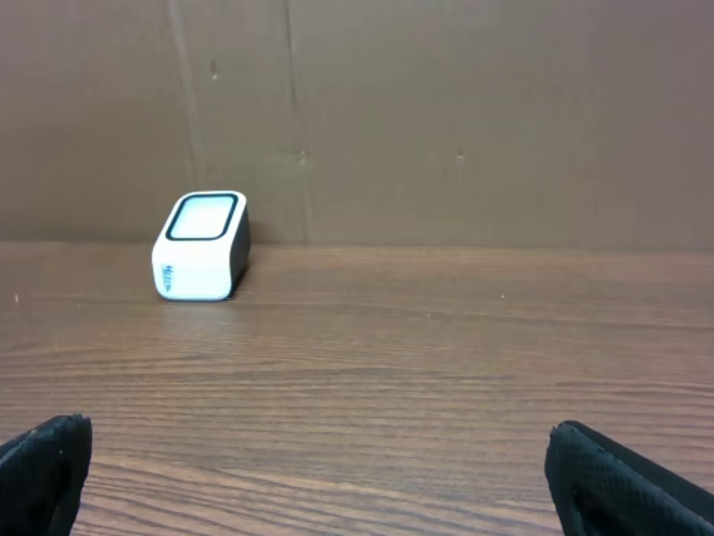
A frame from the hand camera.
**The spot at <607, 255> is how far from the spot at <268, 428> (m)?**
I'd say 0.461 metres.

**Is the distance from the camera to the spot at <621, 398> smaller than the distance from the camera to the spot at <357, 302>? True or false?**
True.

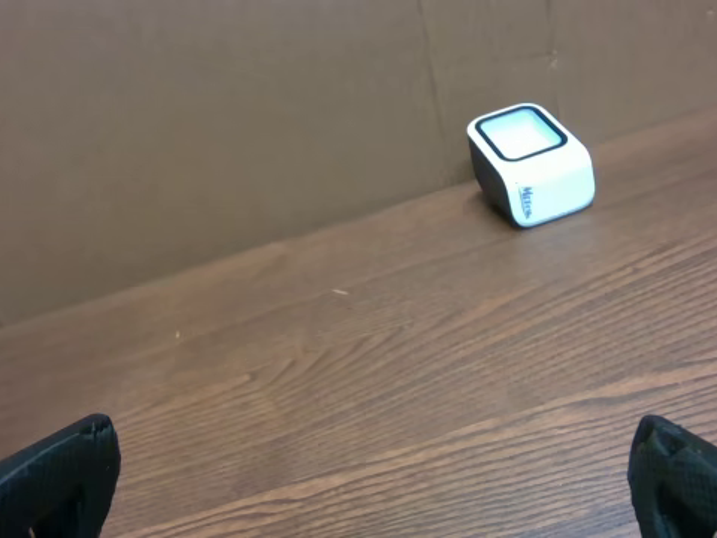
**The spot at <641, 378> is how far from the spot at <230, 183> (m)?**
I'd say 0.498 metres.

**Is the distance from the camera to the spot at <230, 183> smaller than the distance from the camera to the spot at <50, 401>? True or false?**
False.

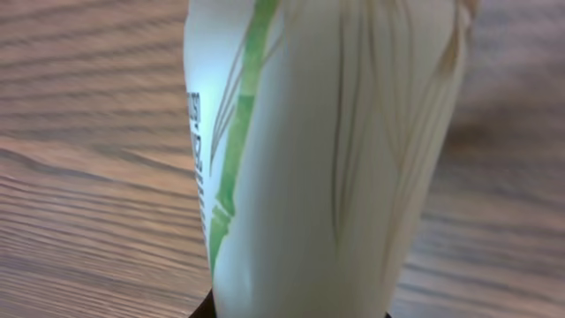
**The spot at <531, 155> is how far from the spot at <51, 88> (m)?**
I'd say 0.165 metres.

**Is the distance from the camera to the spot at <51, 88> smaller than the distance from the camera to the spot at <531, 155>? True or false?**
False.

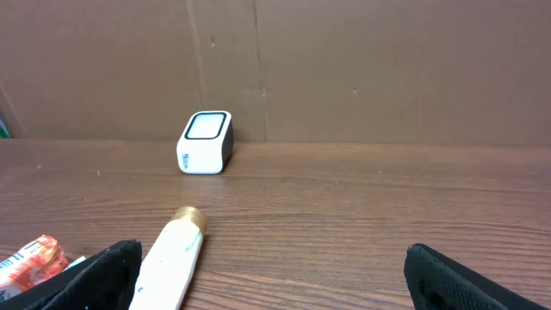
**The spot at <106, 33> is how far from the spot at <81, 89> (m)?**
I'd say 0.185 metres.

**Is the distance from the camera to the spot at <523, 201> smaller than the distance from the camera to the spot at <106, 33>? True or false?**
True.

